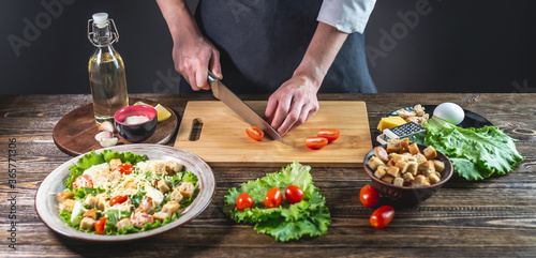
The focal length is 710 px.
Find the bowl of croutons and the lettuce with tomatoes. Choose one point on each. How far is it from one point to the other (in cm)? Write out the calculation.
Bowl of croutons: at (407, 170), depth ≈ 123.6 cm
Lettuce with tomatoes: at (285, 212), depth ≈ 120.6 cm
Difference across the image ≈ 22.3 cm
Depth difference = 123.6 - 120.6 = 3.0 cm
Total distance = sqrt(difference across the image^2 + depth difference^2) = sqrt(22.3^2 + 3.0^2) = 22.5 cm
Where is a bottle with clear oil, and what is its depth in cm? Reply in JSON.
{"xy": [105, 70], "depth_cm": 149.1}
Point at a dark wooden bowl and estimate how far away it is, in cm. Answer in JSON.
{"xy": [405, 191], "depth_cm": 121.8}
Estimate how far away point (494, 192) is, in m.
1.30
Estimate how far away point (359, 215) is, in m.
1.25
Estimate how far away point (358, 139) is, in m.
1.48
